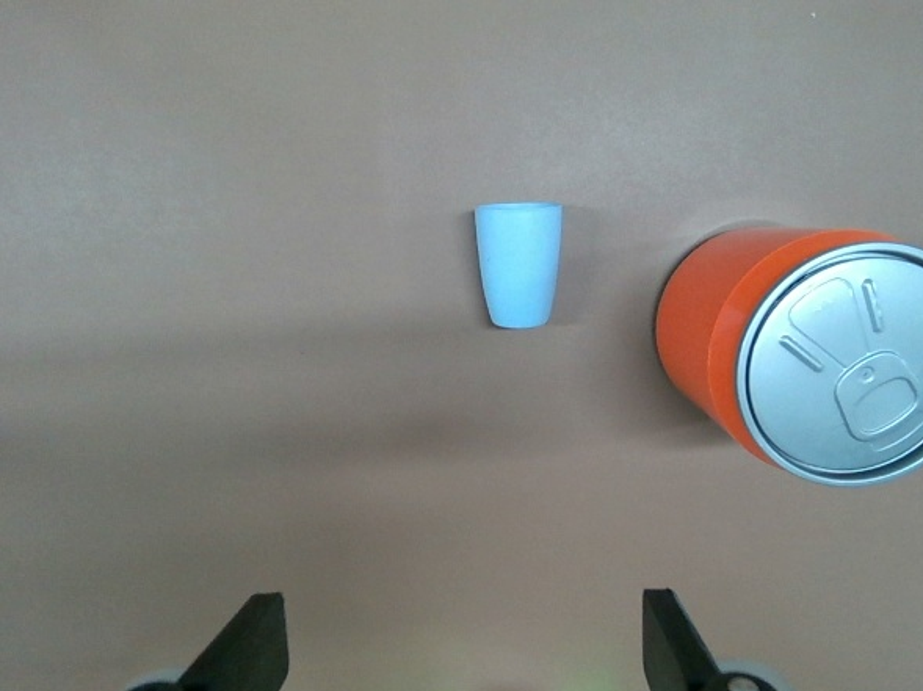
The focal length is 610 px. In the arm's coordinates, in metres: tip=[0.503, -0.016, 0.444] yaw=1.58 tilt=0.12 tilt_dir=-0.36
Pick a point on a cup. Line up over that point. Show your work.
Cup: pixel (517, 234)
Where the gripper would land: (509, 335)
Offset right in the image ≈ 0.010 m
Offset up in the image ≈ 0.096 m
Image right, in the arm's axes = (cos(yaw), sin(yaw)) = (cos(1.58), sin(1.58)) = (-0.009, 1.000)
Image up, in the arm's axes = (-sin(yaw), cos(yaw)) = (-1.000, -0.009)
Move = offset right × image right + offset up × image up = 0.010 × (-0.009, 1.000) + 0.096 × (-1.000, -0.009) = (-0.096, 0.009) m
Goal = tip + move = (0.503, -0.016) + (-0.096, 0.009) = (0.407, -0.007) m
Distance to move = √((-0.096)² + 0.009²) = 0.096 m
Lined up to begin with (within 0.02 m)? 0.096 ≥ 0.02, so no
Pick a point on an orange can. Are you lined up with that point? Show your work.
Orange can: pixel (831, 345)
Where the gripper would land: (509, 335)
Offset right in the image ≈ 0.213 m
Offset up in the image ≈ 0.024 m
Image right, in the arm's axes = (cos(yaw), sin(yaw)) = (cos(1.58), sin(1.58)) = (-0.009, 1.000)
Image up, in the arm's axes = (-sin(yaw), cos(yaw)) = (-1.000, -0.009)
Move = offset right × image right + offset up × image up = 0.213 × (-0.009, 1.000) + 0.024 × (-1.000, -0.009) = (-0.026, 0.213) m
Goal = tip + move = (0.503, -0.016) + (-0.026, 0.213) = (0.477, 0.197) m
Distance to move = √((-0.026)² + 0.213²) = 0.215 m
Lined up (within 0.02 m)? 0.215 ≥ 0.02, so no
